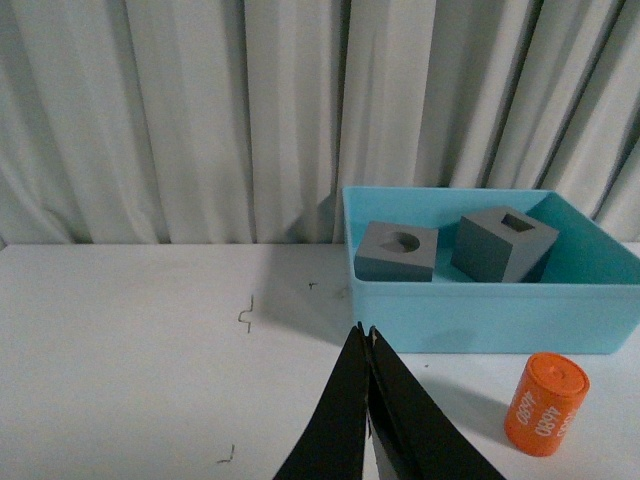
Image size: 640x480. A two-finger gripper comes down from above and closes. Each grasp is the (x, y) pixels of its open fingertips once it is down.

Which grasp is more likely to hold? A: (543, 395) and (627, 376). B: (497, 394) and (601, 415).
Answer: B

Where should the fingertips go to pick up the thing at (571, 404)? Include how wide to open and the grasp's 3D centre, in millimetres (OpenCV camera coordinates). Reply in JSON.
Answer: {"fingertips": [[505, 376], [591, 422]], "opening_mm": 67, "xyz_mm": [189, 127, 331]}

